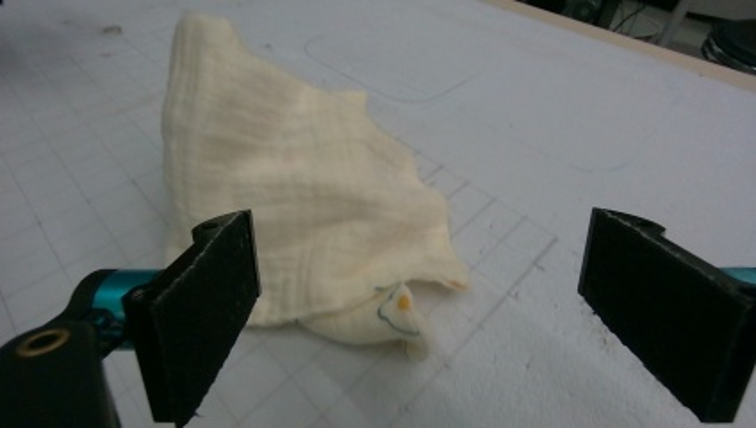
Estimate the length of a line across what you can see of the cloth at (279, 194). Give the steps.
True size ≈ 14.0 cm
Edges: (163, 132), (456, 288)
Size in pixels = √((456 − 163)² + (288 − 132)²) = 332 px
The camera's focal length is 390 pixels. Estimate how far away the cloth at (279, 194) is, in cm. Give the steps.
Distance = focal length × true size / size in pixels = 390 × 14.0 / 332 = 16.4 cm
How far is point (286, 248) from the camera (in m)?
0.17
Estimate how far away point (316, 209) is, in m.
0.16
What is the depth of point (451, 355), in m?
0.16
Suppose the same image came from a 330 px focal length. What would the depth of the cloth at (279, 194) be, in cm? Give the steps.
Distance = focal length × true size / size in pixels = 330 × 14.0 / 332 = 13.9 cm
